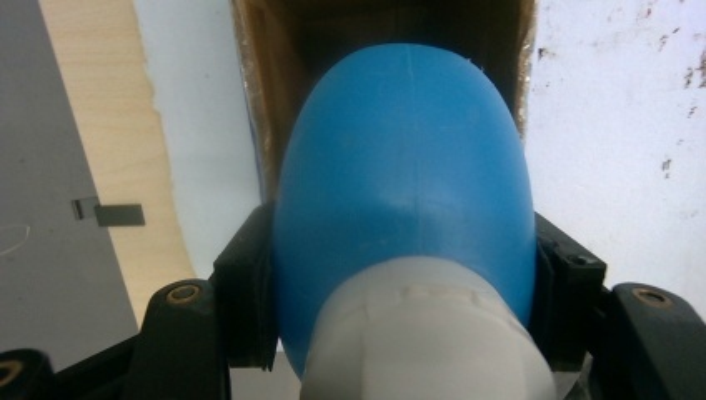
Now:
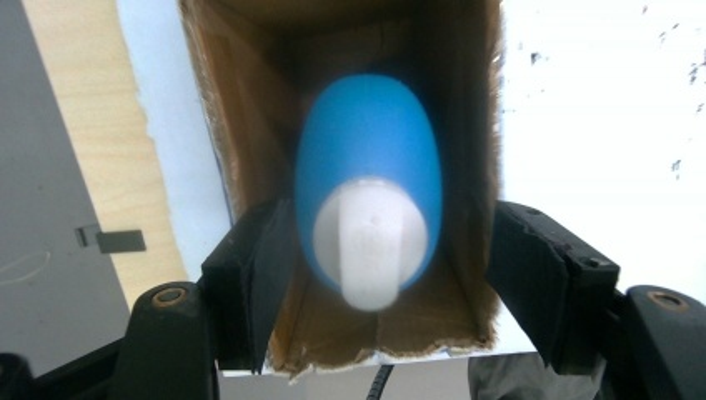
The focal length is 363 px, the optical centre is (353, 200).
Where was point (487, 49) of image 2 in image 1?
[519, 35]
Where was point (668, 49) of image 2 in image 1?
[668, 52]
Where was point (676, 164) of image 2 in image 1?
[667, 163]
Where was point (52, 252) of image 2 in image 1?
[33, 228]
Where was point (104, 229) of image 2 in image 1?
[102, 202]
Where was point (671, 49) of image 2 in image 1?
[671, 52]
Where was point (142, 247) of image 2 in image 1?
[141, 222]
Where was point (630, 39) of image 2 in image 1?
[633, 40]
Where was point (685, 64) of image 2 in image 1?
[682, 67]
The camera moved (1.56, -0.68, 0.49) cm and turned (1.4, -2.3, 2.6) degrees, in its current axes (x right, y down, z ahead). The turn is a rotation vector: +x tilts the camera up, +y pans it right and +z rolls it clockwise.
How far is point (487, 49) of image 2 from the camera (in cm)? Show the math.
Match in image 1: (519, 35)
Lens distortion: small
Without the rotation = (519, 35) rotated by (-1.4, 2.3, -2.6) degrees = (527, 35)
Shift in x = 527 − 487 = 40 px
Pixels from centre = 527 − 353 = 174 px
Depth = (focal length × move right − pixels from centre × move ahead) / shift = (363 × 1.56 − 174 × 0.49) / 40 = (566.28 − 85.26) / 40 = 481.02 / 40 = 12.0 cm
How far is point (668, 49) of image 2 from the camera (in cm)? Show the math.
Match in image 1: (668, 52)
Lens distortion: small
Without the rotation = (668, 52) rotated by (-1.4, 2.3, -2.6) degrees = (684, 42)
Shift in x = 684 − 668 = 16 px
Pixels from centre = 684 − 353 = 331 px
Depth = (focal length × move right − pixels from centre × move ahead) / shift = (363 × 1.56 − 331 × 0.49) / 16 = (566.28 − 162.19) / 16 = 404.09 / 16 = 25.3 cm
